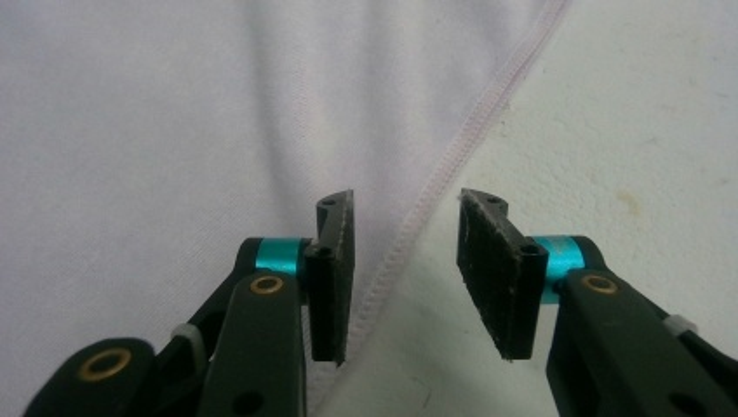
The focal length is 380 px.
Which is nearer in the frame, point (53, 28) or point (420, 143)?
point (420, 143)

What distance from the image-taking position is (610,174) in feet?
0.458

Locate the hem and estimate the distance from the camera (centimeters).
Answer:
[453,157], 14.6 centimeters

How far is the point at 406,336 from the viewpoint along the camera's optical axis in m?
0.113

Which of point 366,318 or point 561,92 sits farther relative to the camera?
point 561,92

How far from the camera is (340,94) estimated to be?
0.165 m

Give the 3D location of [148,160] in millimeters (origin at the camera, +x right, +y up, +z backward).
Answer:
(-88, 19, -150)

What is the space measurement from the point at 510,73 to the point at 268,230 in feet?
0.408

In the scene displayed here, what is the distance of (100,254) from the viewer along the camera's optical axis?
0.130 m

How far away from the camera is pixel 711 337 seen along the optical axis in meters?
0.110

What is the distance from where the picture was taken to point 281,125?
0.516 ft

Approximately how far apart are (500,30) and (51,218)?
20.7 centimetres

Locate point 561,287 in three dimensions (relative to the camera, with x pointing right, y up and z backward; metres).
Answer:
(0.036, -0.015, -0.071)

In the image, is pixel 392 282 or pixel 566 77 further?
pixel 566 77

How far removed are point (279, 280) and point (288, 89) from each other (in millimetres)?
119

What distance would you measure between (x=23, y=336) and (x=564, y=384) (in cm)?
15.1

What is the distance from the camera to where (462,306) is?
4.62 inches

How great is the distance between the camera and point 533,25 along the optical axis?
185 millimetres
